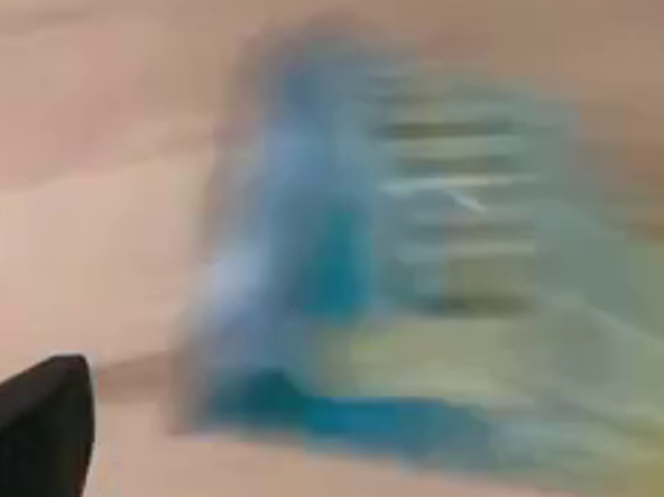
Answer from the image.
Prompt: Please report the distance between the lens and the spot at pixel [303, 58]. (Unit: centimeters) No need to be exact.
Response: About 20 cm.

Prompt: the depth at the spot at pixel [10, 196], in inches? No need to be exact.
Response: About 8 in.

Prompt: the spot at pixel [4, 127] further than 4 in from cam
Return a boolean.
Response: True

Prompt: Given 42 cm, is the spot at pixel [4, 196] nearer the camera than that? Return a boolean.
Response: True

